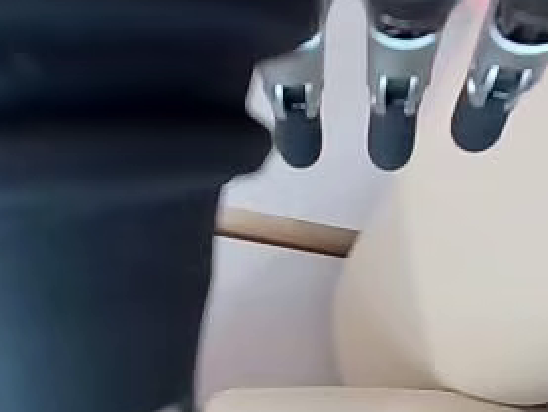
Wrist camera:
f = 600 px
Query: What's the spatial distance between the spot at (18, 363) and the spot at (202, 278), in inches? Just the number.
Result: 1.0
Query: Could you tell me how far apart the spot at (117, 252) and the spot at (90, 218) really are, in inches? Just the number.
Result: 0.2
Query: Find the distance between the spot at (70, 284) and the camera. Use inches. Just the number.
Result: 2.6
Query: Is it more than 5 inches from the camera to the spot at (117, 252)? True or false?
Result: False
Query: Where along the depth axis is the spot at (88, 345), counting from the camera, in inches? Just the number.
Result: 2.7
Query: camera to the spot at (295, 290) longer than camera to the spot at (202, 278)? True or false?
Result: True
